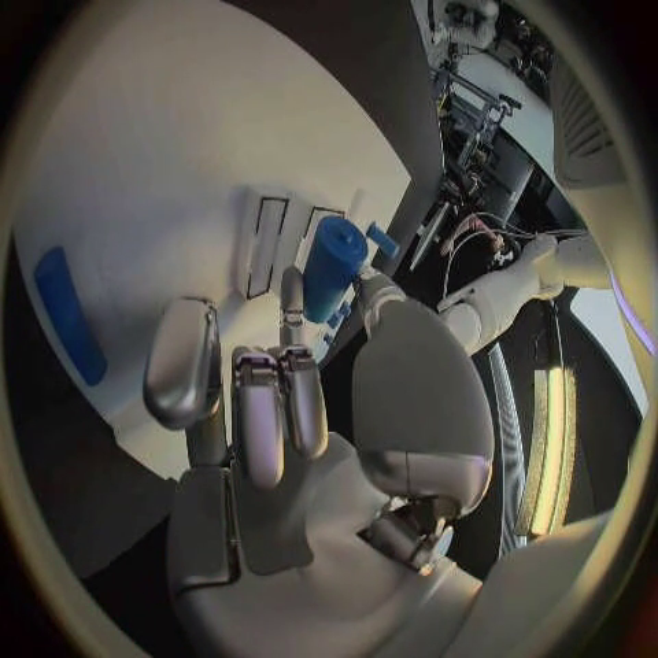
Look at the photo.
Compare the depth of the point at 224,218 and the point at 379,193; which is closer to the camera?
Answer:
The point at 224,218
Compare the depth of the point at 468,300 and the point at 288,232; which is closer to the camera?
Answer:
The point at 288,232
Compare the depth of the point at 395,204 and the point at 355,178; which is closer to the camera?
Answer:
The point at 355,178
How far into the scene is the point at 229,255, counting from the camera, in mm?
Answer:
96 millimeters
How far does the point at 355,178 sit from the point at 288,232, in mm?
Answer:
88 millimeters
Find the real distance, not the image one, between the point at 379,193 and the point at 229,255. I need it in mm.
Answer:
184 millimeters
